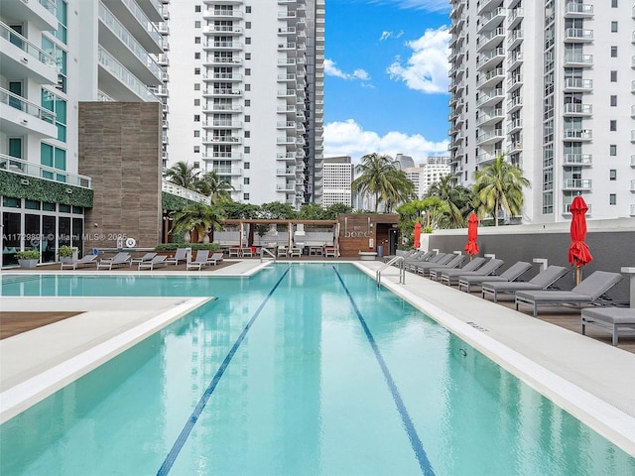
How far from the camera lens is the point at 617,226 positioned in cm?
1068

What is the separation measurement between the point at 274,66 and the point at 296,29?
30.4ft

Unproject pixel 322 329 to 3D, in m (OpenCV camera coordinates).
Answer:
(0.10, 1.69, 9.09)

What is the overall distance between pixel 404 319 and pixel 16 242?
19408 mm

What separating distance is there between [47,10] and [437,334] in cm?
2549

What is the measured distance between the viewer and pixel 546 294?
31.8ft

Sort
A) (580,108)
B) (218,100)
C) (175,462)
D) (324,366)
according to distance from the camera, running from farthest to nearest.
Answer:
(218,100), (580,108), (324,366), (175,462)

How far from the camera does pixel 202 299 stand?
1208cm

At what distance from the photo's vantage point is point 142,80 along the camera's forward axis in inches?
1567

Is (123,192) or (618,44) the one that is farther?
(618,44)

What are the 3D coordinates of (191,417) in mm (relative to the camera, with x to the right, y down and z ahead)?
(-1219, 1749, 4801)

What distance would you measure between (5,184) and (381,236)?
954 inches

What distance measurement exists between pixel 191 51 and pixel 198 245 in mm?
53008

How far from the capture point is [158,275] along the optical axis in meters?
20.0

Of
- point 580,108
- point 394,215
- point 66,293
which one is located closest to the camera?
point 66,293

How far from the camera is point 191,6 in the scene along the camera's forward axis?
2810 inches

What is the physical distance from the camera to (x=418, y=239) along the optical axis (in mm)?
26203

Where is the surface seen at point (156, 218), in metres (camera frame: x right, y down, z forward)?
(-9.07, -1.09, 27.80)

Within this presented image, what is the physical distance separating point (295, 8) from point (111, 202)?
175 feet

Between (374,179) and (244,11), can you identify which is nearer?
(374,179)

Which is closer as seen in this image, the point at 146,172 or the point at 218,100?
the point at 146,172

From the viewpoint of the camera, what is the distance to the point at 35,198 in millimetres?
22516

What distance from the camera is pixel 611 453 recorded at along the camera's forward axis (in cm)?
393
